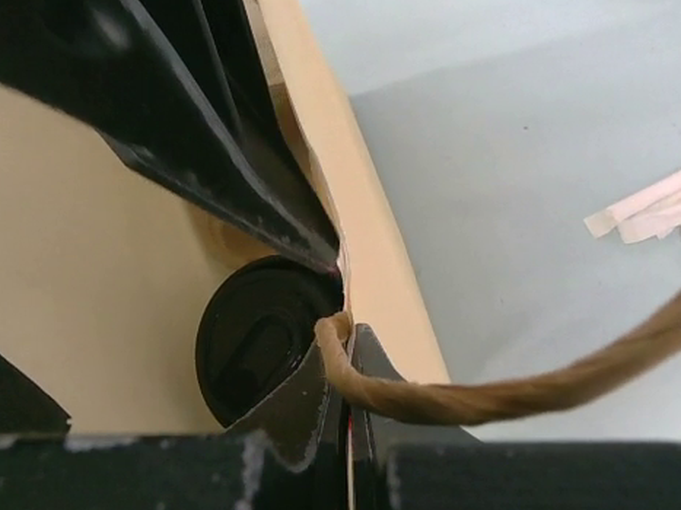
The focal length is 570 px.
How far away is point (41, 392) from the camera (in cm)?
15.6

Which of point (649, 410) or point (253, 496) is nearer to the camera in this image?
point (253, 496)

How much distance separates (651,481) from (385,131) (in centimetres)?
36.5

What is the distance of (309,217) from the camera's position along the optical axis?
0.12 metres

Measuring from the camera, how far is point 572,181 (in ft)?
1.17

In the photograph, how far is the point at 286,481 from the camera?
0.04 metres

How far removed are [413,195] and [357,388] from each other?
0.938 feet

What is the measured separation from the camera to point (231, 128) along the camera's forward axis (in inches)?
3.92

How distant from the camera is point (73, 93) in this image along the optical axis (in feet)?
0.23

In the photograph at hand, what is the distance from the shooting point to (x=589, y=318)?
34.2 cm

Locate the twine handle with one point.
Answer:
[579,369]

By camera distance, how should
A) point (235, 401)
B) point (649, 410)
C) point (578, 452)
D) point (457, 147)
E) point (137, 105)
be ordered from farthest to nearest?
point (457, 147) > point (649, 410) > point (235, 401) > point (137, 105) > point (578, 452)

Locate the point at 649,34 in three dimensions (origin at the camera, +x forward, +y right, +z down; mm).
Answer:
(364, 199, -142)

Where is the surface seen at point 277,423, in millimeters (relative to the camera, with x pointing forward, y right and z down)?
(83, -9, 25)

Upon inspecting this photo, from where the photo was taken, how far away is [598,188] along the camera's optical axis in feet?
1.16

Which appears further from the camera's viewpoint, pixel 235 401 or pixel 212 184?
pixel 235 401

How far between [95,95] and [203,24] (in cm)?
3.1

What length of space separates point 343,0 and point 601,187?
0.712ft
